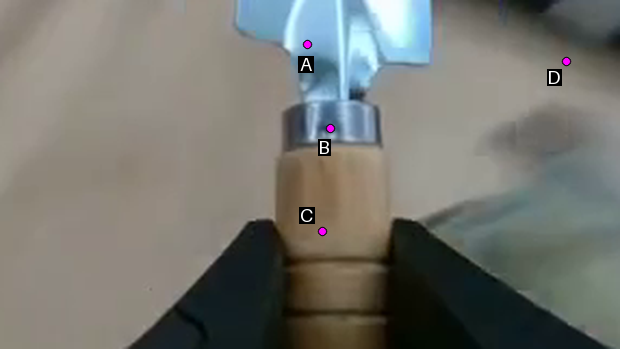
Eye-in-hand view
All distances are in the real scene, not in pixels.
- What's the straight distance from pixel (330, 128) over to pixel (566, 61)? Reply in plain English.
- I get 618 millimetres.
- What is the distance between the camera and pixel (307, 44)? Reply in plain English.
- 101 millimetres, roughly.
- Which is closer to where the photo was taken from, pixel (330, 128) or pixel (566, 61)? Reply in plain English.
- Pixel (330, 128).
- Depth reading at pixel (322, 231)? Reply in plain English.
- Roughly 95 millimetres from the viewpoint.
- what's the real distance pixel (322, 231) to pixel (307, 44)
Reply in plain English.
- Around 27 millimetres.
